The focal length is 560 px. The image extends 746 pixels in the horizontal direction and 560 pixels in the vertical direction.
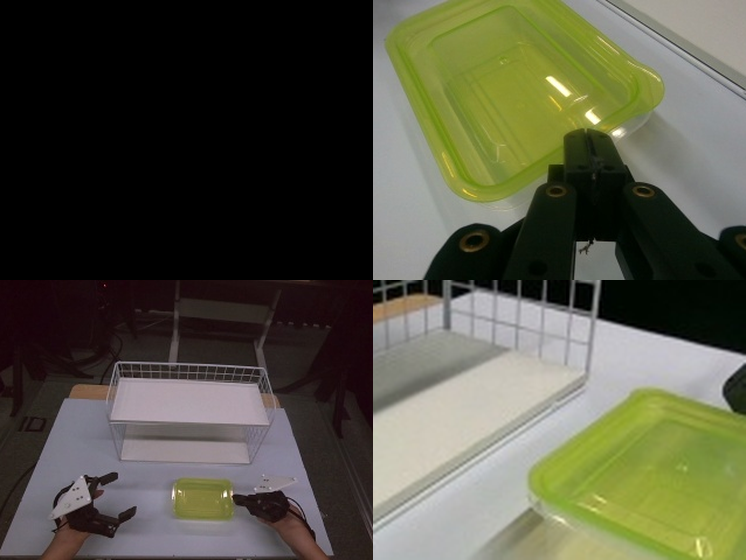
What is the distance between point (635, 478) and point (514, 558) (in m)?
0.09

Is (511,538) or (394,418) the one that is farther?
(394,418)

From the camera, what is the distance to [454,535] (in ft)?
0.98

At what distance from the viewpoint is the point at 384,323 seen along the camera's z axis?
1.821ft

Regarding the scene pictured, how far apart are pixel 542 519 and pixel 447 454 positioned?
0.07 meters

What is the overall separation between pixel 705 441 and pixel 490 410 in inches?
5.79

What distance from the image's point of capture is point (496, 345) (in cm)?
51.1

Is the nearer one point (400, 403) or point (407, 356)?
point (400, 403)

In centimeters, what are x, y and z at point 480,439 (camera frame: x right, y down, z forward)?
(-5.2, 1.3, 36.4)

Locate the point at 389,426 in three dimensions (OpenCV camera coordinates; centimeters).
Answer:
(-11.3, 0.4, 36.4)

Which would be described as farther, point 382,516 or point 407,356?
point 407,356

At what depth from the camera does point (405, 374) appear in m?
0.44

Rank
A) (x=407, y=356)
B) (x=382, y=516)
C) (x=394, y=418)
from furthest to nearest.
(x=407, y=356) → (x=394, y=418) → (x=382, y=516)

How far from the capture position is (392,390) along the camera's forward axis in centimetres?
41.3

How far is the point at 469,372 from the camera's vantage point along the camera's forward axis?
1.493ft

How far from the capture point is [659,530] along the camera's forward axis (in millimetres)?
298

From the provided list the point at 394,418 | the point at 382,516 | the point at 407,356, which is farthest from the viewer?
the point at 407,356

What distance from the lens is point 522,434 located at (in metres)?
0.40

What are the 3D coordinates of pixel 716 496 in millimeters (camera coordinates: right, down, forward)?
(87, 43, 323)

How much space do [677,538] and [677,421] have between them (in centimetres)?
9.4

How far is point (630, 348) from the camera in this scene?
578 millimetres

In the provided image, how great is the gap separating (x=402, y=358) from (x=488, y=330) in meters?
0.12

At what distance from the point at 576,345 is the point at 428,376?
165mm
